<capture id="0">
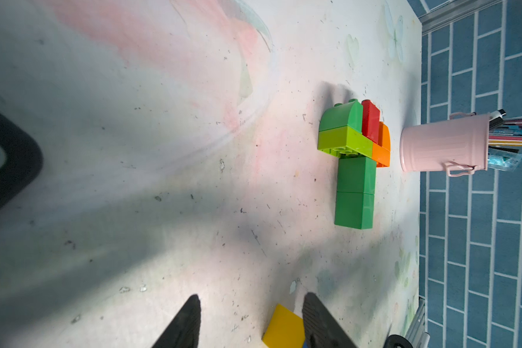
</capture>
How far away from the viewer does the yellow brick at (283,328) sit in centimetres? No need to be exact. 17
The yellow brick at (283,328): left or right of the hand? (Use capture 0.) right
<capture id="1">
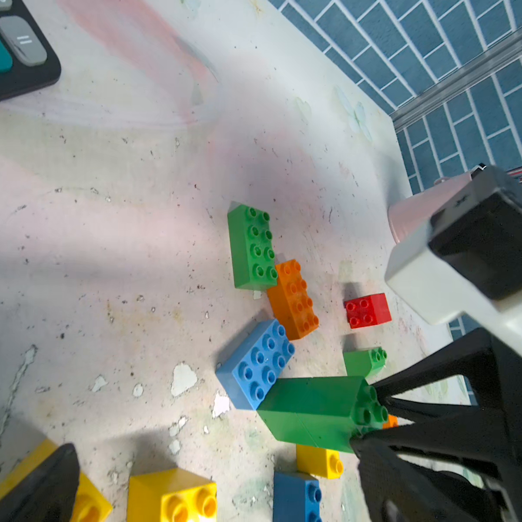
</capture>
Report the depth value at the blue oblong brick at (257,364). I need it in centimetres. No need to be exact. 21
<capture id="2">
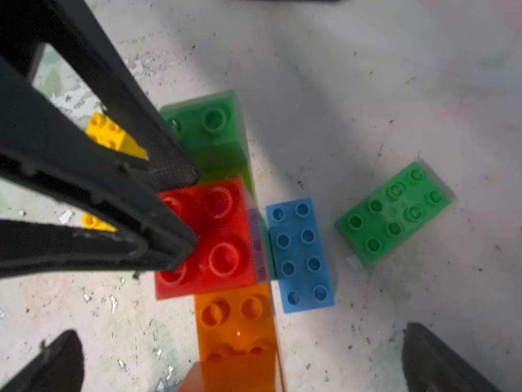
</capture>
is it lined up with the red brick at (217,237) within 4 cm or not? Yep
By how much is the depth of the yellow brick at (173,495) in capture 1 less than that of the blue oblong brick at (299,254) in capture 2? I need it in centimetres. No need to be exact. 7
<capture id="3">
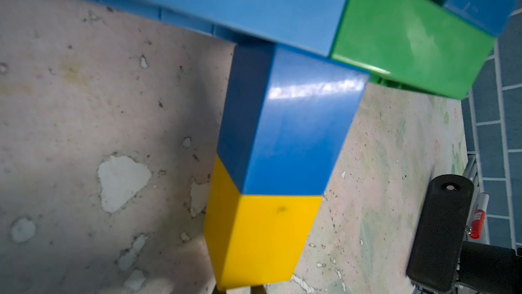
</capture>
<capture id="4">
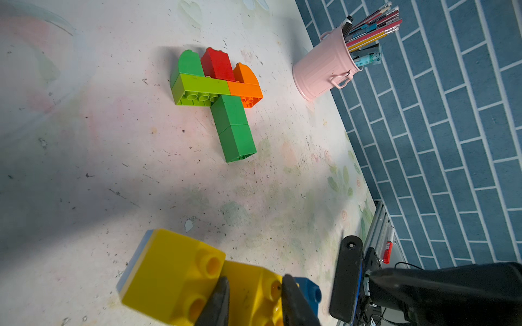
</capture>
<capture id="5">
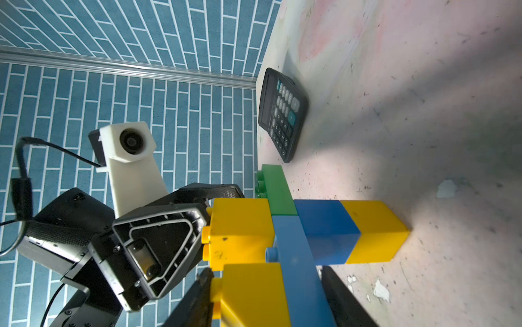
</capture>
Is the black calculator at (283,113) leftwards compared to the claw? Nope
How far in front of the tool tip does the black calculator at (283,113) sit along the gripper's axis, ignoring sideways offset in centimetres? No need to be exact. 28
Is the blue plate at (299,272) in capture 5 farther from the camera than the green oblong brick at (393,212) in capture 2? Nope
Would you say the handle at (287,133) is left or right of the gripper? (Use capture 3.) right
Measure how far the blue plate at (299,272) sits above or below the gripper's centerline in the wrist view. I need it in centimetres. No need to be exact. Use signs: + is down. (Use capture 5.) -1
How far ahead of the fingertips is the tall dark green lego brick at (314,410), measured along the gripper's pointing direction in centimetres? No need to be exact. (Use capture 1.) 7
